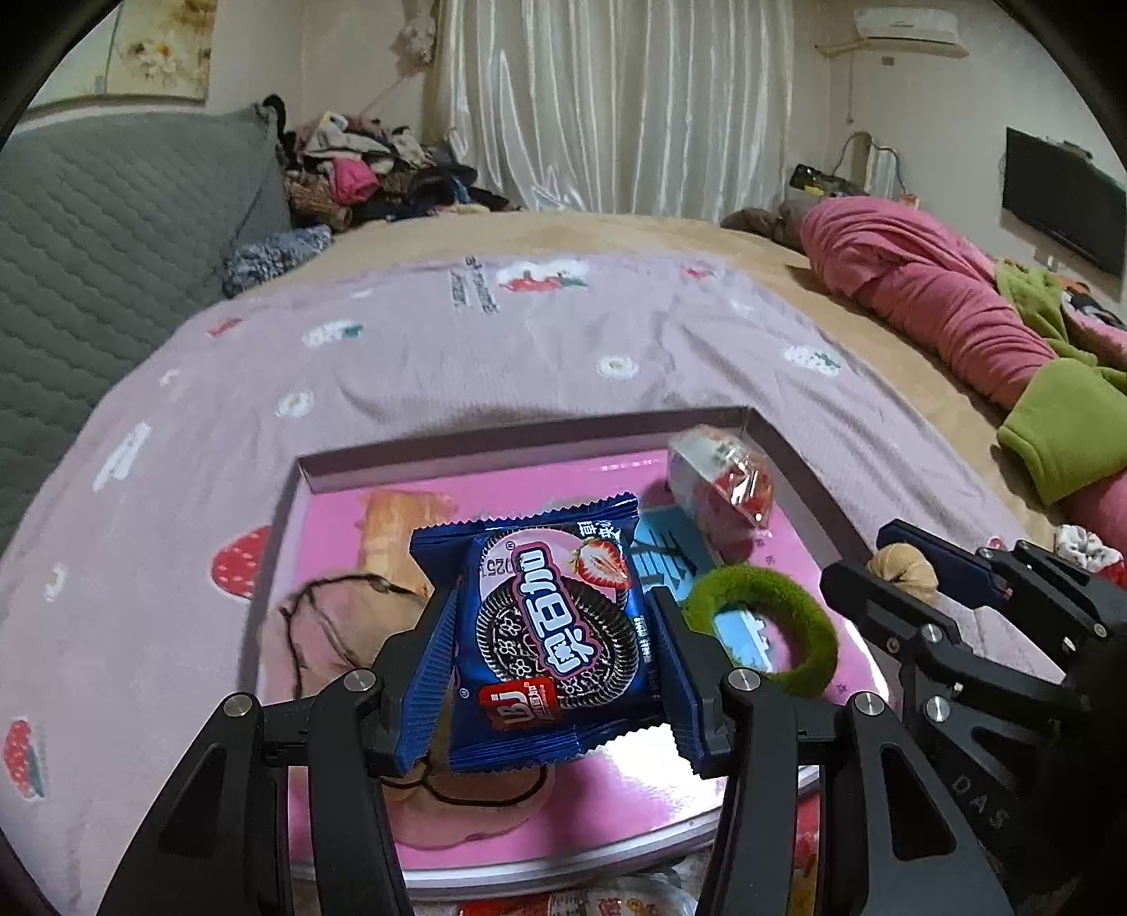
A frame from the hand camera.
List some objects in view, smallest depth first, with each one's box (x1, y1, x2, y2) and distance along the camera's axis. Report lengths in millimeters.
1. green fuzzy ring: [682, 564, 838, 698], 188 mm
2. brown wrapped snack: [358, 489, 456, 600], 204 mm
3. pile of clothes: [263, 96, 518, 233], 1098 mm

